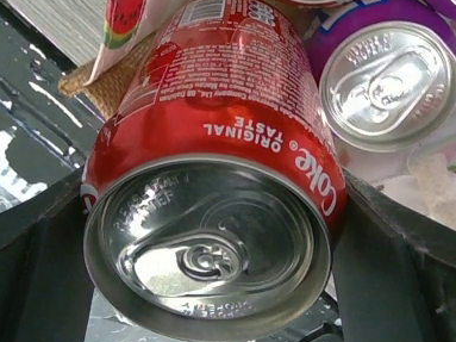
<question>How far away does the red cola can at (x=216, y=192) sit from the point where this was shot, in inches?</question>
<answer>It's about 3.9 in away.</answer>
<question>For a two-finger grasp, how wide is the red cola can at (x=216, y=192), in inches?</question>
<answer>Somewhere near 2.3 in.</answer>
